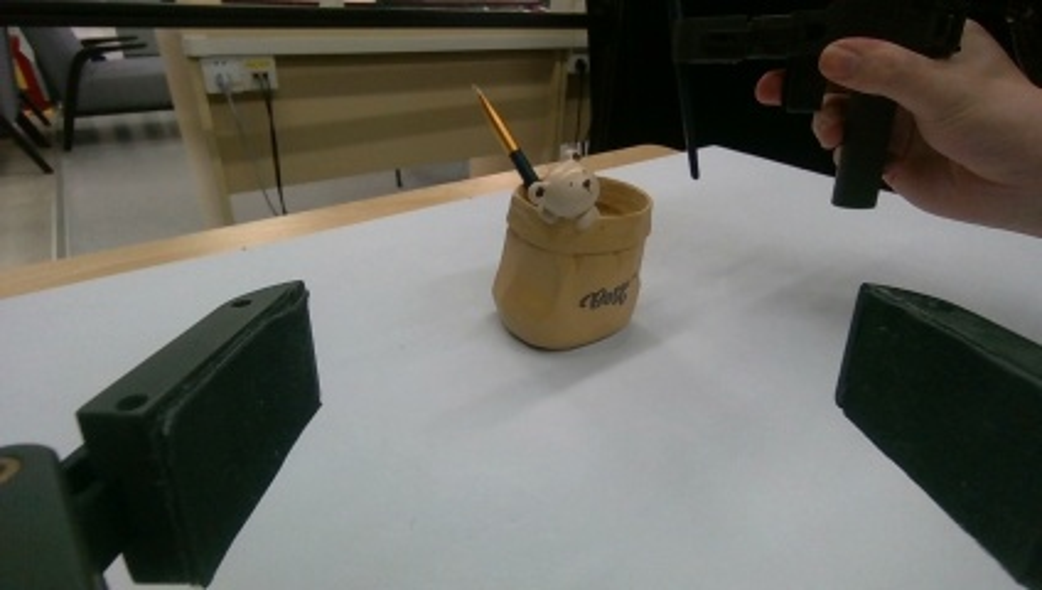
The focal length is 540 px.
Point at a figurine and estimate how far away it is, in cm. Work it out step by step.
Location: (561, 195)
Endpoints: (546, 175), (593, 221)
Size in pixels = √((593 − 546)² + (221 − 175)²) = 66 px
Real size ≈ 3.2 cm
Depth = focal length × real size ÷ size in pixels = 540 × 3.2 ÷ 66 = 26.2 cm
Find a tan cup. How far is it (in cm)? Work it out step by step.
Location: (566, 288)
Endpoints: (503, 248), (638, 276)
Size in pixels = √((638 − 503)² + (276 − 248)²) = 138 px
Real size ≈ 7.5 cm
Depth = focal length × real size ÷ size in pixels = 540 × 7.5 ÷ 138 = 29.3 cm
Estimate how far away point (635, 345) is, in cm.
30.6
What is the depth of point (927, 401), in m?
0.07
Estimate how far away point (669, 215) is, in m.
0.49
